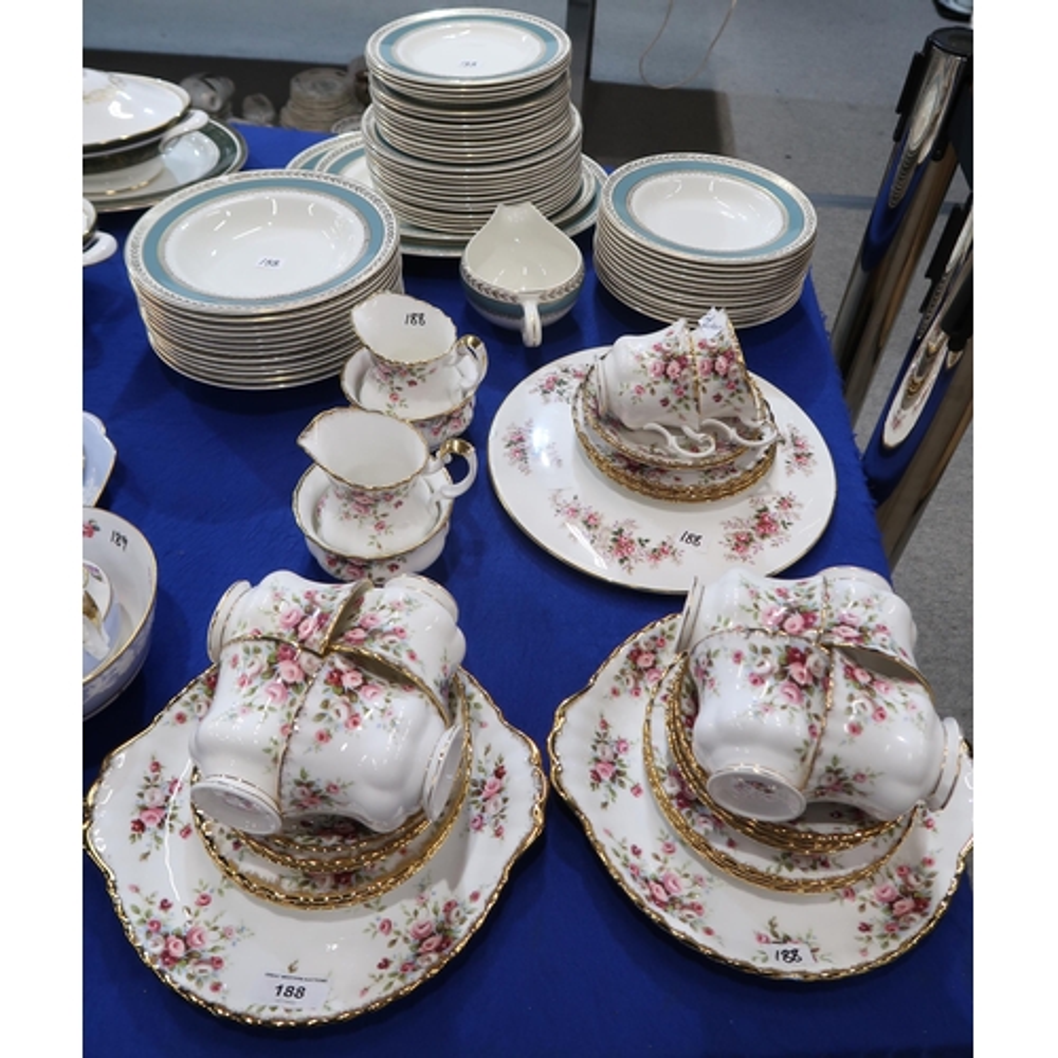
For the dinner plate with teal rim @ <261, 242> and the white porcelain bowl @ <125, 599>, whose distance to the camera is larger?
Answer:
dinner plate with teal rim
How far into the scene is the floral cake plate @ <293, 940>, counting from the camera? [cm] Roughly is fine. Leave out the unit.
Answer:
72
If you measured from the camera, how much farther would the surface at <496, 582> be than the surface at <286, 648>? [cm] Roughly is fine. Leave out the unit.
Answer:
22
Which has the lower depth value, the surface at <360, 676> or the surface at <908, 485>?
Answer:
surface at <360, 676>
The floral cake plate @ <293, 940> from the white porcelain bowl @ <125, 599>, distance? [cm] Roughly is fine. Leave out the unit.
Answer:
26
